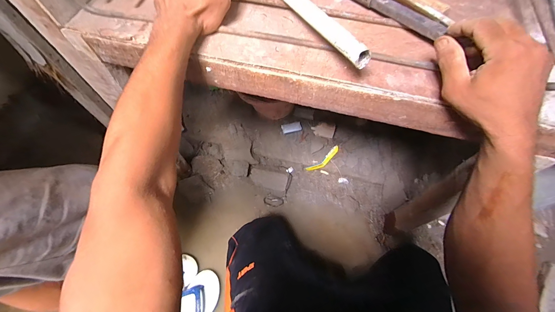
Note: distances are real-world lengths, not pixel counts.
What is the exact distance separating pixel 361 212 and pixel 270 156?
0.385m

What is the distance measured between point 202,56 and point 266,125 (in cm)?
64.2

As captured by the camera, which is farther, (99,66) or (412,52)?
(99,66)

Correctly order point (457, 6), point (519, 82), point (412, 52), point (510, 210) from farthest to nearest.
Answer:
point (457, 6), point (412, 52), point (510, 210), point (519, 82)

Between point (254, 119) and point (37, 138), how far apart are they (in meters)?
1.019

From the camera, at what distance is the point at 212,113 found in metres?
1.074

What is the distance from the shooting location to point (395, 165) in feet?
2.994

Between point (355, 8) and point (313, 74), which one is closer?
point (313, 74)

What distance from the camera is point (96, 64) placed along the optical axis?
494 millimetres

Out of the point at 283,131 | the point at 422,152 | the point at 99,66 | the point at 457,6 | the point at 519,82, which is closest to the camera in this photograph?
the point at 519,82

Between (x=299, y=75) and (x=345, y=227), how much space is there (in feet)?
2.243

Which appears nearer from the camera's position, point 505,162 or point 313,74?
point 505,162

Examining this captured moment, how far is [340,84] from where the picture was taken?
0.355 metres

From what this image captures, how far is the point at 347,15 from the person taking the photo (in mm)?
387

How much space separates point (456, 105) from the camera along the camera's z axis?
0.982 feet

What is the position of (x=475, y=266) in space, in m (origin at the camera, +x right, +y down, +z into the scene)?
(0.255, 0.143, 0.337)

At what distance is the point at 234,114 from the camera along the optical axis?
1.059 metres

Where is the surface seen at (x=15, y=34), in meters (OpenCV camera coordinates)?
(-0.516, -0.240, 0.517)

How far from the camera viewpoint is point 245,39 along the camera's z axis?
39.1cm

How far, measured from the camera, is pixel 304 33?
1.275ft

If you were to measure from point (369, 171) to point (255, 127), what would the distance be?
459mm

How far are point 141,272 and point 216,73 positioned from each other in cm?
29.8

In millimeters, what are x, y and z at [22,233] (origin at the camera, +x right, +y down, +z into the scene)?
(-295, 90, 304)
